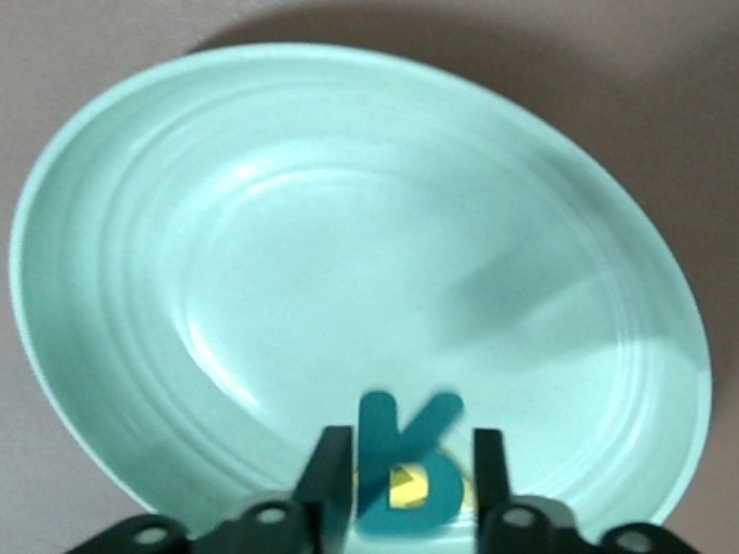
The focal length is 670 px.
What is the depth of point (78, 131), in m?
0.160
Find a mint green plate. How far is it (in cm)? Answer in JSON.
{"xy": [242, 246], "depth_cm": 19.8}
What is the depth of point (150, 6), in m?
0.171
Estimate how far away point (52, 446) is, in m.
0.267
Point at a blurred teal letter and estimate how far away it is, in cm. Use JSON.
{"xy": [400, 455], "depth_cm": 16.9}
